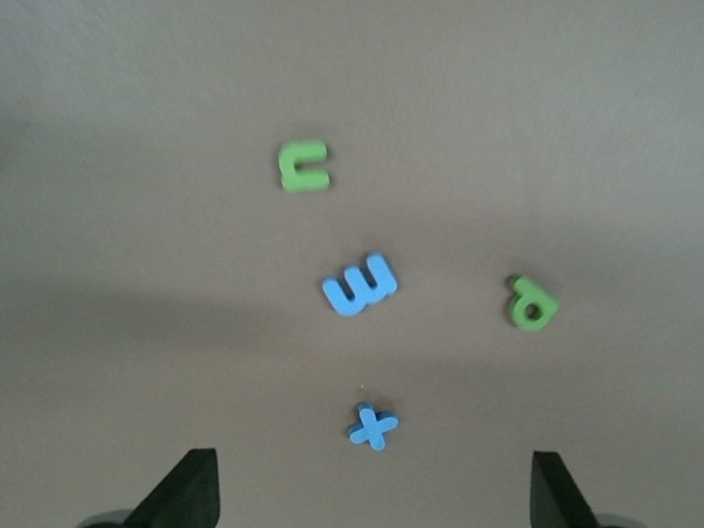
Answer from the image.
Swiping the small green letter located at (532, 308) away from the gripper: left or right, from the camera's view? -> right
Is the left half of the image free of the small green letter located at (532, 308)? -> yes
After applying np.flipud to the image, which would appear higher, the small green letter located at (532, 308) or the small blue x-shaped letter located at (373, 424)? -> the small blue x-shaped letter
A scan reads the image's pixels row by row starting from the bottom. Which does it reach first, the small green letter located at (532, 308) or the small blue x-shaped letter located at (373, 424)? -> the small blue x-shaped letter
